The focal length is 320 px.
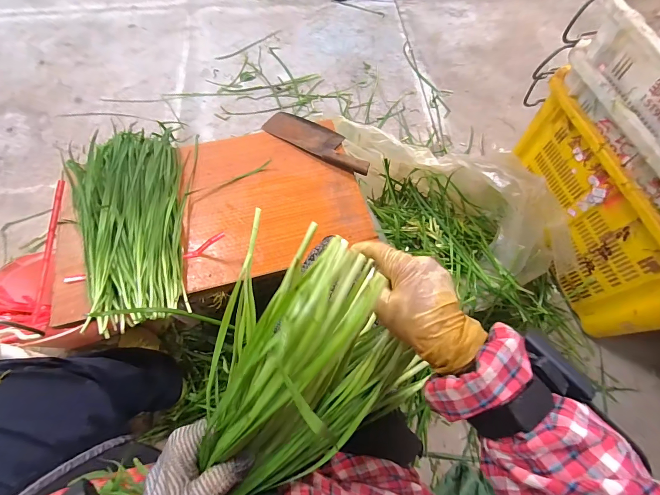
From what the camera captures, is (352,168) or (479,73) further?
(479,73)

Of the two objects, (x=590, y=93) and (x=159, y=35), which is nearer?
(x=590, y=93)

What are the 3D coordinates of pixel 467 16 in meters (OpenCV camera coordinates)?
(0.695, -1.165, 1.633)

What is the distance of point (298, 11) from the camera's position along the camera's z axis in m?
1.561

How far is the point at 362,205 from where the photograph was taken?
2.266 feet

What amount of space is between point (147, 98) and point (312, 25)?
33.03 inches

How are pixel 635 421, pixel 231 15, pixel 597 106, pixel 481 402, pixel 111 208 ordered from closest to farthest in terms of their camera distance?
pixel 481 402 < pixel 111 208 < pixel 597 106 < pixel 635 421 < pixel 231 15

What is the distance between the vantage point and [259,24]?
4.919 feet

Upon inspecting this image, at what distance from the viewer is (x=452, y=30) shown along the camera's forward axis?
1569 millimetres

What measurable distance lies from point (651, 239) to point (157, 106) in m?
1.521

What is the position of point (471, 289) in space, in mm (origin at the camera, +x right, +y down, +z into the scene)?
(333, 100, 762)

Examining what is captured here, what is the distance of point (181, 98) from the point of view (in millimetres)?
1253

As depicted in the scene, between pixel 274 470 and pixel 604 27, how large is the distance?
1029 millimetres

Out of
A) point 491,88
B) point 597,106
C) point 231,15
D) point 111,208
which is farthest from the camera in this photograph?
point 231,15

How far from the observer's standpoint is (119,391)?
0.575 m

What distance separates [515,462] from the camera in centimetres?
25.3

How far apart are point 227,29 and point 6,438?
162.1 centimetres

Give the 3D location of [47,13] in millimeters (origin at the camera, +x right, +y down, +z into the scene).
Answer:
(-1266, -1048, 1452)

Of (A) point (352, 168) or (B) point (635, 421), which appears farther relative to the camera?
(B) point (635, 421)

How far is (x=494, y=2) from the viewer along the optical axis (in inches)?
67.40

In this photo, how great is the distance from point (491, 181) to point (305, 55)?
1.080m

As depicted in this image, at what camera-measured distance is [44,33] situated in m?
1.403

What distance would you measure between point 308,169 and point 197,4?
4.569 feet
